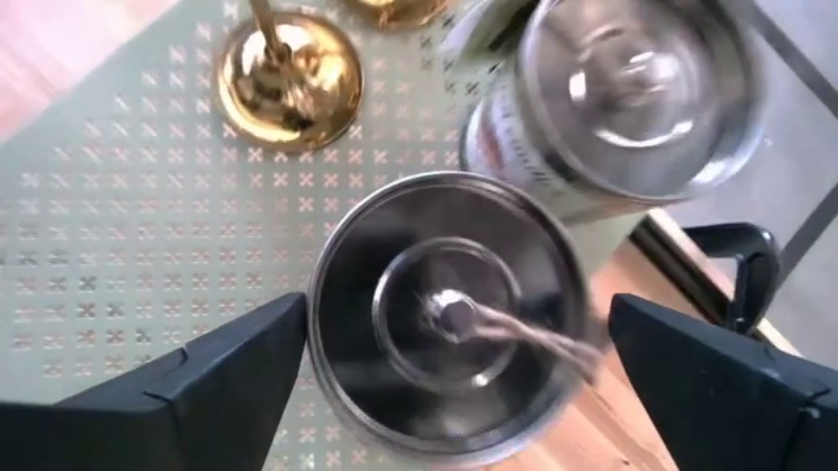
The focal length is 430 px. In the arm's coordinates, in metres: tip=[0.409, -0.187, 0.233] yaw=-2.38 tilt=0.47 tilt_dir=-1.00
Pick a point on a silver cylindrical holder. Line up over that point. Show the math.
Silver cylindrical holder: pixel (445, 321)
Going straight down, the gripper lands at: (469, 307)
Gap right in the image ≈ -0.007 m
Gap up in the image ≈ -0.003 m
Image right, in the arm's axes = (cos(yaw), sin(yaw)) = (cos(-2.38), sin(-2.38)) = (-0.724, -0.690)
Image up, in the arm's axes = (-sin(yaw), cos(yaw)) = (0.690, -0.724)
Move = gap right × image right + gap up × image up = -0.007 × (-0.724, -0.690) + (-0.003) × (0.690, -0.724) = (0.003, 0.007) m
New position = tip + move = (0.409, -0.187) + (0.003, 0.007) = (0.412, -0.180) m
Distance to move = √(0.003² + 0.007²) = 0.008 m
Lined up before the move (within 0.02 m)? 0.008 < 0.02, so yes
